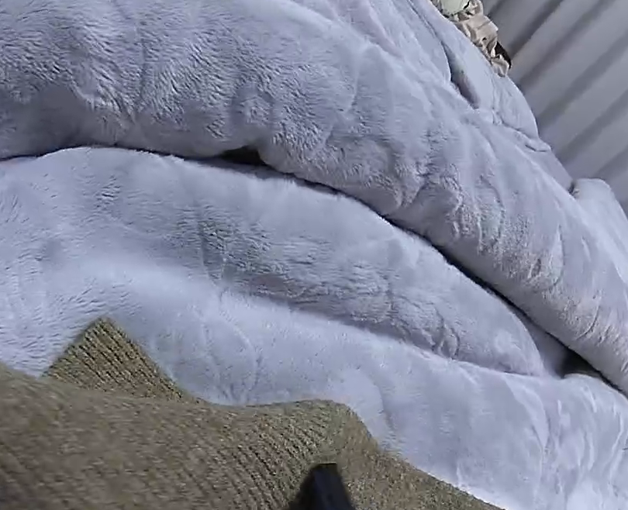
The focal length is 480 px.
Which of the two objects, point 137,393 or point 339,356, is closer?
point 137,393

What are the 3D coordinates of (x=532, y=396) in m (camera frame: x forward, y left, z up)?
(0.194, -0.100, -0.058)

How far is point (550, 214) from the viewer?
218 millimetres

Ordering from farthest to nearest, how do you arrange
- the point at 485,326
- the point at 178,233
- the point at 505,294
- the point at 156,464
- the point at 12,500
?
the point at 505,294
the point at 485,326
the point at 178,233
the point at 156,464
the point at 12,500

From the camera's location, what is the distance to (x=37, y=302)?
102mm

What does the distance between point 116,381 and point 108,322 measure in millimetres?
16

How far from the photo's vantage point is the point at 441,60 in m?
0.667

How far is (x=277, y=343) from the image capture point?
0.138 metres

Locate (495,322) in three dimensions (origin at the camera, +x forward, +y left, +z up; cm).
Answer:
(21.0, -8.4, -2.8)

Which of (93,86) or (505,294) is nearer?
(93,86)

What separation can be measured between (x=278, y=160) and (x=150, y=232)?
0.158 ft

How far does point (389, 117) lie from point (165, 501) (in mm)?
135

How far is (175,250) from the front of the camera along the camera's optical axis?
13.5 cm

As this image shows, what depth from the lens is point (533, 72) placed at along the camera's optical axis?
1.636 m

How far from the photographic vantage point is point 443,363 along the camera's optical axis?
17.3cm

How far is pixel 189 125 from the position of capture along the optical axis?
135 millimetres

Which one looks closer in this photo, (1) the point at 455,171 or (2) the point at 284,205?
(2) the point at 284,205

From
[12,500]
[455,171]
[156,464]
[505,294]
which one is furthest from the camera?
[505,294]

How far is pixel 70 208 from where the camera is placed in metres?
0.119

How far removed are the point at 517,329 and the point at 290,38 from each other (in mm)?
172

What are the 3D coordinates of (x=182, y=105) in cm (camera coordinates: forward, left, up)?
(13.0, 3.6, 4.4)

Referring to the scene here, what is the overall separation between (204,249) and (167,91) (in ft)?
0.158

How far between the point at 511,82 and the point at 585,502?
112.8cm
